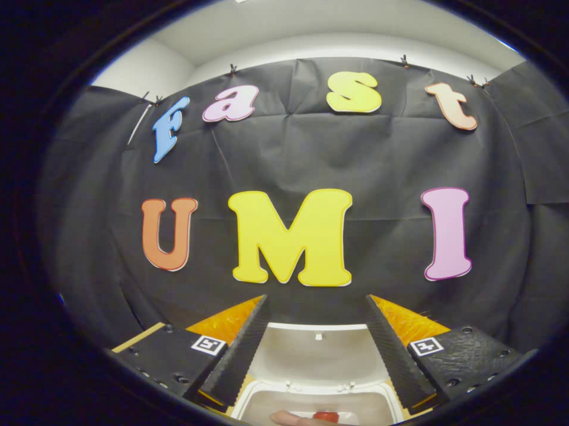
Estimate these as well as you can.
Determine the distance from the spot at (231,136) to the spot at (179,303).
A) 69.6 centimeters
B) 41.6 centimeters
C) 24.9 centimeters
A
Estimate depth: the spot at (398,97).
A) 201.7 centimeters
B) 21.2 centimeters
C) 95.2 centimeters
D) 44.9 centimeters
D
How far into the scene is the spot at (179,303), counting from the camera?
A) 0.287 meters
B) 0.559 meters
B
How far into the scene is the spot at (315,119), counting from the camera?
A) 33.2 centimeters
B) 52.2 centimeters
B
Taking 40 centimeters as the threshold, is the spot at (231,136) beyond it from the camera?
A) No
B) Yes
B
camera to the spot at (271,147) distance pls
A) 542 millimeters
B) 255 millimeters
A
